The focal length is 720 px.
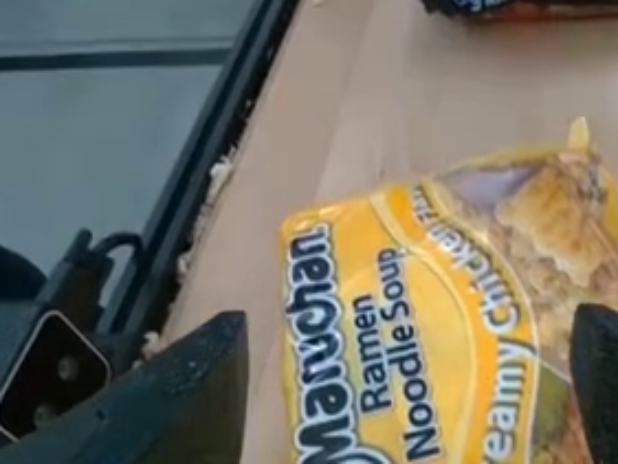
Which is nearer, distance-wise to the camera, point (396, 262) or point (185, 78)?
point (396, 262)

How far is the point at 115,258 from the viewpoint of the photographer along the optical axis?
0.322 meters

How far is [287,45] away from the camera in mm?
402

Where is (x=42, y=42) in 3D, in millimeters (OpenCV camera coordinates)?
(-744, -531, 2035)

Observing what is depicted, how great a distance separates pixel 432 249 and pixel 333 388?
0.167 feet

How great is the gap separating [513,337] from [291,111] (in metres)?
0.210

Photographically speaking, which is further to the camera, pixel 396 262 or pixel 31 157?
pixel 31 157

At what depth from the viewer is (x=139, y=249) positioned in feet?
1.051

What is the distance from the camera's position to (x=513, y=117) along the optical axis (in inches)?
12.76

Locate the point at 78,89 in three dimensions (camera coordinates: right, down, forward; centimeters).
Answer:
(-58.6, -36.4, 184.9)

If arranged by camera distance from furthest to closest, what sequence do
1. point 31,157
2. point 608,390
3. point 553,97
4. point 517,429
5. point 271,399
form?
point 31,157
point 553,97
point 271,399
point 517,429
point 608,390

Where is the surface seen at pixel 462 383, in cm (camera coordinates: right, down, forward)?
(3.9, 3.8, 18.0)

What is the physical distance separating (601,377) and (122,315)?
0.239m

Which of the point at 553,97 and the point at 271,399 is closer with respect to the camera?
the point at 271,399

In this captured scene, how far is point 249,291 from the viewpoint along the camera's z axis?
0.295 m

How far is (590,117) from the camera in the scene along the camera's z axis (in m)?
0.313

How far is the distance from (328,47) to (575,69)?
0.130m

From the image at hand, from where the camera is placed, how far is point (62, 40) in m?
2.021

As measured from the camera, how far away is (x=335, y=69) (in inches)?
14.83

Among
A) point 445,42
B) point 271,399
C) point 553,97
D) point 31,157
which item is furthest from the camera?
point 31,157

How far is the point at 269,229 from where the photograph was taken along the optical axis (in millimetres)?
315

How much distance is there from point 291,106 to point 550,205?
188mm

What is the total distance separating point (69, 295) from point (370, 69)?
0.193 meters
